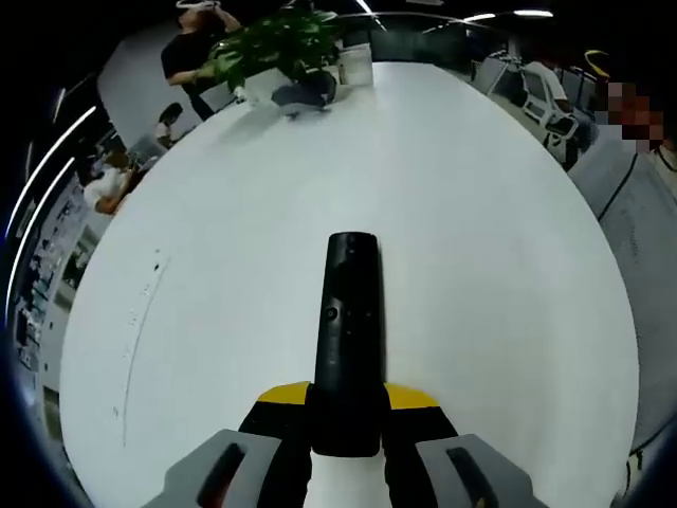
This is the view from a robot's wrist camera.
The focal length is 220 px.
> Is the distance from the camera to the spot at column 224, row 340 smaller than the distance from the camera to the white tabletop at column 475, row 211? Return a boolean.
true
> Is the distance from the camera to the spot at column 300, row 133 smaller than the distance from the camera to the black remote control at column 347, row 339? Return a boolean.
false
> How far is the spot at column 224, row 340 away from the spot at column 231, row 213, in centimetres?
15.3 cm
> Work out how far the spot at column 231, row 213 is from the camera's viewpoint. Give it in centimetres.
23.3 cm
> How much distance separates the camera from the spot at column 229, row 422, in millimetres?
118 mm
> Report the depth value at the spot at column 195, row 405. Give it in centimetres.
12.5 cm
